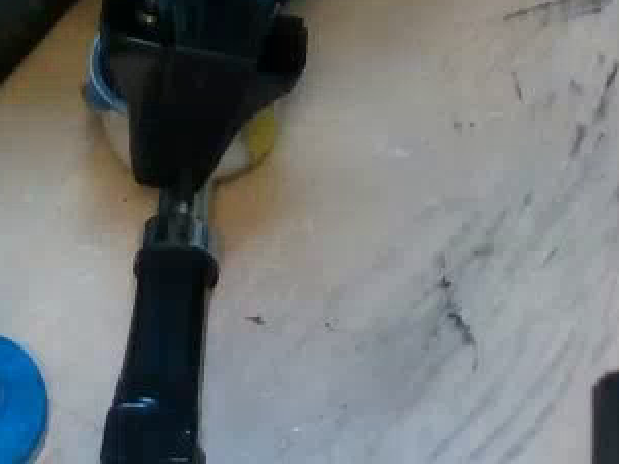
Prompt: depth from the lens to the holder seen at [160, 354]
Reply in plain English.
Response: Its depth is about 35 centimeters.

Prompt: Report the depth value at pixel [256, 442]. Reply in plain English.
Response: Pixel [256, 442] sits about 36 centimeters away.

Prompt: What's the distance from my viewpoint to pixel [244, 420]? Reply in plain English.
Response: 37 centimeters or so.

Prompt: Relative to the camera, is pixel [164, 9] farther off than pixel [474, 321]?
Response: no

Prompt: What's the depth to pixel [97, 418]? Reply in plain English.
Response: Pixel [97, 418] sits about 37 centimeters away.

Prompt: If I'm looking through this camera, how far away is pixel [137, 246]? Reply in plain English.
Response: Somewhere near 40 centimeters.

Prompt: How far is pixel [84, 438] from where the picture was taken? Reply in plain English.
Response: Maybe 36 centimeters.

